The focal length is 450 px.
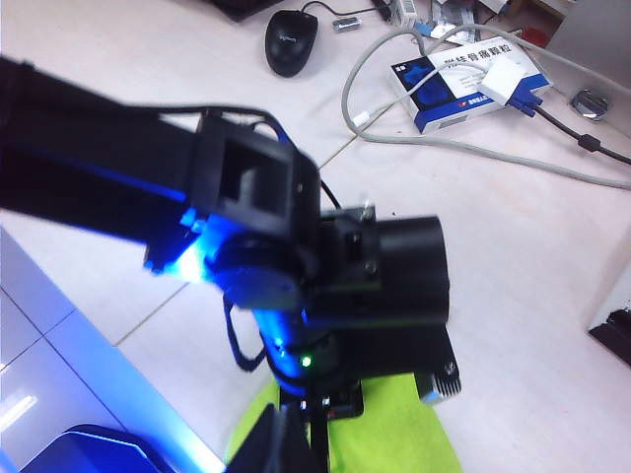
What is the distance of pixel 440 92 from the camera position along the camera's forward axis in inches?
21.76

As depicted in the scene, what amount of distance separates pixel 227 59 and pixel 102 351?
88.3 cm

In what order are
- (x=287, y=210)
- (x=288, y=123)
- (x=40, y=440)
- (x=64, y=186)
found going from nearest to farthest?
(x=64, y=186)
(x=287, y=210)
(x=288, y=123)
(x=40, y=440)

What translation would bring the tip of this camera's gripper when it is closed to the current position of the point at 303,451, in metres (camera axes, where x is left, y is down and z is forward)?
(-0.006, 0.002, -0.014)

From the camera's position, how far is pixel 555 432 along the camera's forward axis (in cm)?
41.1

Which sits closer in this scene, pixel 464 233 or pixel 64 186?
pixel 64 186

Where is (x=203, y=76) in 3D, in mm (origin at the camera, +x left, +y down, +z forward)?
(146, -197, 558)

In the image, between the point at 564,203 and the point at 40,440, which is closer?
the point at 564,203

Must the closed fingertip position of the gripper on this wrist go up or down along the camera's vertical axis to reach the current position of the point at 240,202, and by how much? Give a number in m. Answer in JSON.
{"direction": "up", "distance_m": 0.049}

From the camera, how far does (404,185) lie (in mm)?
515

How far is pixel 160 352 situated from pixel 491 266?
0.34m

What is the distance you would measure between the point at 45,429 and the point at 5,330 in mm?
279

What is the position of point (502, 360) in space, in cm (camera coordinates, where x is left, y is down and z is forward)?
(-17.5, 12.1, 43.6)

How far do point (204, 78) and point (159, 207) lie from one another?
0.45m

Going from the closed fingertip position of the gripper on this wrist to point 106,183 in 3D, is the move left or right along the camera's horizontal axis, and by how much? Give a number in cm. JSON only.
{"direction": "left", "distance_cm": 6.0}

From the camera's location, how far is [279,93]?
559mm

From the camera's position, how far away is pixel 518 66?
0.56 m

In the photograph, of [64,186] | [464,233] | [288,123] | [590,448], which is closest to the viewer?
[64,186]

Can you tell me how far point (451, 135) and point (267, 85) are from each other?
0.776 ft

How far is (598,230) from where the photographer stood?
0.51m

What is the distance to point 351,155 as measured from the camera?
0.53 m

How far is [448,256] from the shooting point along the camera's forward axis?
48.0 cm

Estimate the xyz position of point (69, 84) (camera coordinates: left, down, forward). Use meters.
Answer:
(0.084, -0.051, 0.151)

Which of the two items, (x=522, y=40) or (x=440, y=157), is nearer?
(x=440, y=157)

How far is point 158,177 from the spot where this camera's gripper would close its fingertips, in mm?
92

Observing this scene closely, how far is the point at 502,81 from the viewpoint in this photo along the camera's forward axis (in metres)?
0.55

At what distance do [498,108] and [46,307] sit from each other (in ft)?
3.85
